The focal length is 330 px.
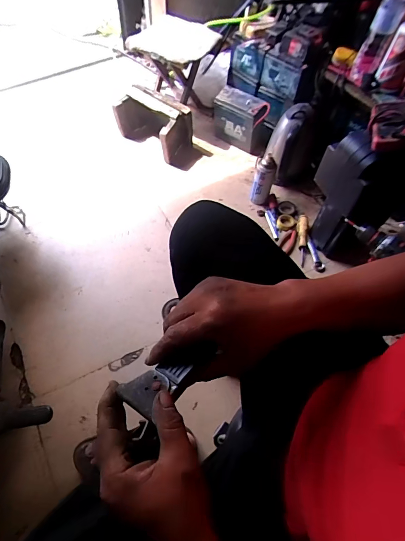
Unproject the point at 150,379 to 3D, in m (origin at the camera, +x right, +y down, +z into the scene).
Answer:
(-0.053, 0.111, 0.312)

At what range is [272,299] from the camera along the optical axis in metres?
0.333

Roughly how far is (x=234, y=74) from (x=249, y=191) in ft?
1.463

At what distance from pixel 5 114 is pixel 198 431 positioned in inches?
64.42

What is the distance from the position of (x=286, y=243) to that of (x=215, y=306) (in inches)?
35.26

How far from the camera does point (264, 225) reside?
1224 mm

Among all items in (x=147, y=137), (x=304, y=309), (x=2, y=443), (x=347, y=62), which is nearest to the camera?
(x=304, y=309)

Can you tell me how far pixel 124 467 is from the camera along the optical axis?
24.9 cm

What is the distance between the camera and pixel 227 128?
1.395 meters

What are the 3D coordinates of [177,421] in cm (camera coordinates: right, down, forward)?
(-2.2, 13.4, 27.0)

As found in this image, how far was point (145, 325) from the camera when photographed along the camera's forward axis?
3.059 feet

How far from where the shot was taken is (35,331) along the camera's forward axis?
0.901 m

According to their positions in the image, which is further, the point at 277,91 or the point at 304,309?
the point at 277,91

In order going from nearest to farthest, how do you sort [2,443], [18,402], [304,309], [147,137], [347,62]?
[304,309]
[2,443]
[18,402]
[347,62]
[147,137]

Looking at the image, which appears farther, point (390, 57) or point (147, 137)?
point (147, 137)

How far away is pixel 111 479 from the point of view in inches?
9.47

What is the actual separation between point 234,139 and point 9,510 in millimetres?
1418

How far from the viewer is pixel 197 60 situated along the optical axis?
130.3cm

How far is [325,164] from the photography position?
3.032ft

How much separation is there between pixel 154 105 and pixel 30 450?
47.51 inches

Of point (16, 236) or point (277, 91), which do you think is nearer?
point (16, 236)

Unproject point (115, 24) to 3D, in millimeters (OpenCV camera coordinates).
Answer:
(-526, -1417, 2080)

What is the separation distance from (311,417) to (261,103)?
116.0cm
